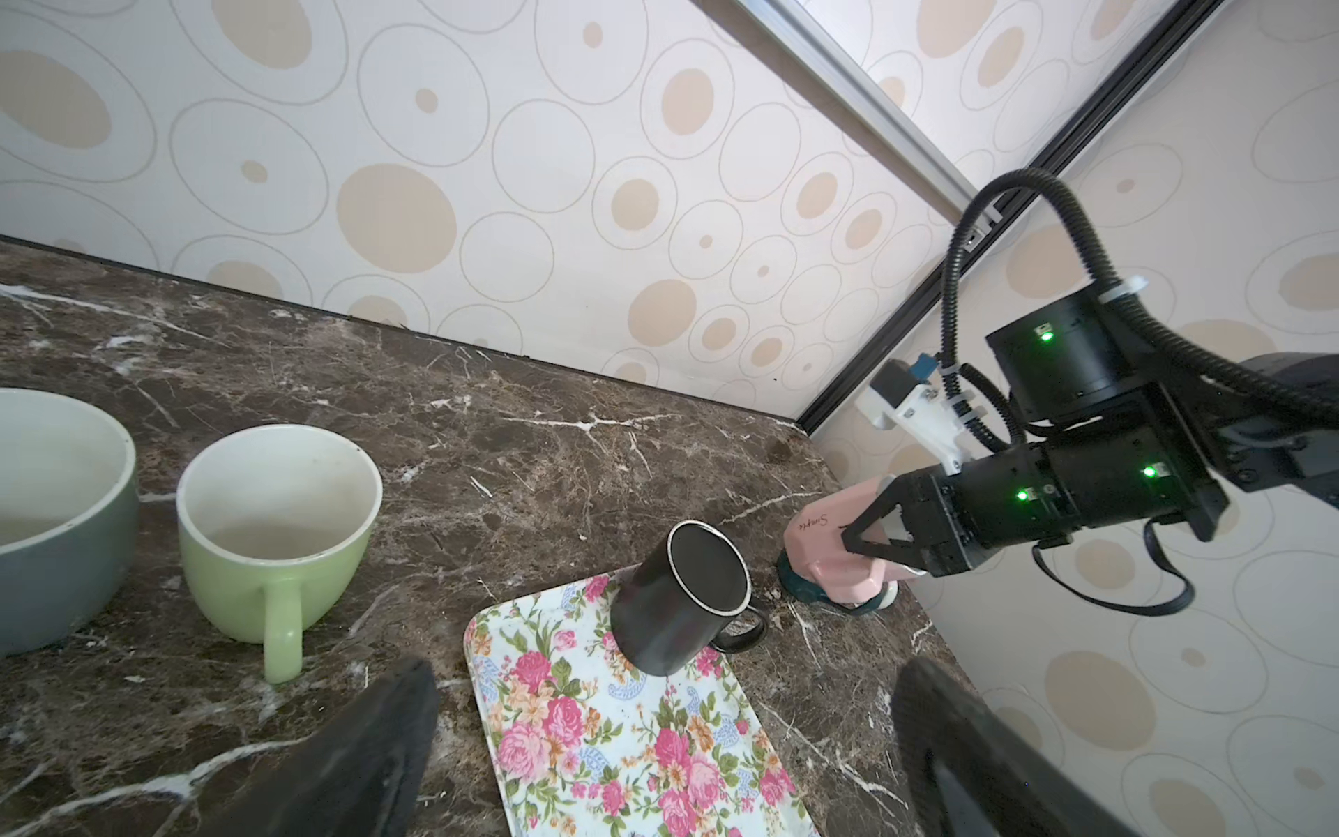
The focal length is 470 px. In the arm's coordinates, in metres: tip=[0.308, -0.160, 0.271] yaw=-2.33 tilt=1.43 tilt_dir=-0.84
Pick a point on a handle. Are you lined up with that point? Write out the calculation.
Handle: at (281, 591)
Where the gripper would land, going straight down: below the image
Error right in the image: about -0.104 m
Error up in the image: about 0.088 m
Image right, in the arm's axes = (cos(yaw), sin(yaw)) = (cos(-2.33), sin(-2.33)) = (-0.688, -0.725)
Image up, in the arm's axes = (-sin(yaw), cos(yaw)) = (0.725, -0.688)
Move = error right * image right + error up * image up = -0.104 * (-0.688, -0.725) + 0.088 * (0.725, -0.688) = (0.135, 0.015) m
Goal = tip + move = (0.308, -0.160) + (0.135, 0.015) = (0.443, -0.145) m
Distance to move = sqrt(0.135^2 + 0.015^2) = 0.136 m
Lined up (within 0.02 m)? 0.136 >= 0.02, so no
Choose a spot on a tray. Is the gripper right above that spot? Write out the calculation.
Tray: at (625, 754)
Where the gripper would land, going straight down: below the image
Error right in the image: about 0.122 m
Error up in the image: about 0.095 m
Image right, in the arm's axes = (cos(yaw), sin(yaw)) = (cos(-2.33), sin(-2.33)) = (-0.688, -0.725)
Image up, in the arm's axes = (-sin(yaw), cos(yaw)) = (0.725, -0.688)
Move = error right * image right + error up * image up = 0.122 * (-0.688, -0.725) + 0.095 * (0.725, -0.688) = (-0.015, -0.154) m
Goal = tip + move = (0.308, -0.160) + (-0.015, -0.154) = (0.293, -0.314) m
Distance to move = sqrt((-0.015)^2 + (-0.154)^2) = 0.155 m
Lined up (within 0.02 m)? 0.155 >= 0.02, so no
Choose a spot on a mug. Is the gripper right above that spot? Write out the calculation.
Mug: at (281, 489)
Where the gripper would land, going straight down: below the image
Error right in the image: about -0.142 m
Error up in the image: about 0.157 m
Image right, in the arm's axes = (cos(yaw), sin(yaw)) = (cos(-2.33), sin(-2.33)) = (-0.688, -0.725)
Image up, in the arm's axes = (-sin(yaw), cos(yaw)) = (0.725, -0.688)
Move = error right * image right + error up * image up = -0.142 * (-0.688, -0.725) + 0.157 * (0.725, -0.688) = (0.212, -0.005) m
Goal = tip + move = (0.308, -0.160) + (0.212, -0.005) = (0.520, -0.165) m
Distance to move = sqrt(0.212^2 + (-0.005)^2) = 0.212 m
Lined up (within 0.02 m)? 0.212 >= 0.02, so no
